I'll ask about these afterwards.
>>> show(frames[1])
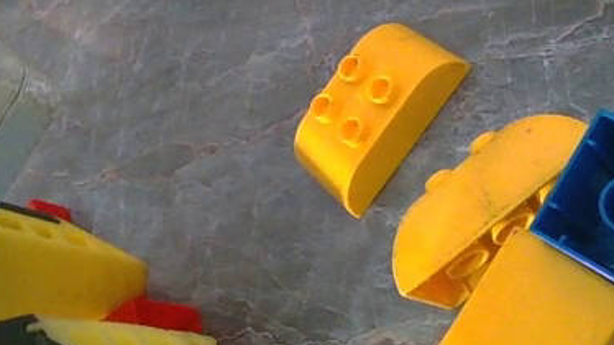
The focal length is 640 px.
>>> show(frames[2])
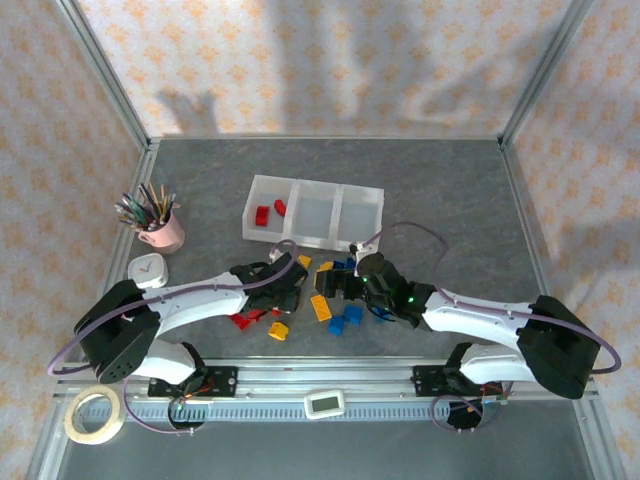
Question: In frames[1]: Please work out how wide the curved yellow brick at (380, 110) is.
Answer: I'd estimate 36 mm.

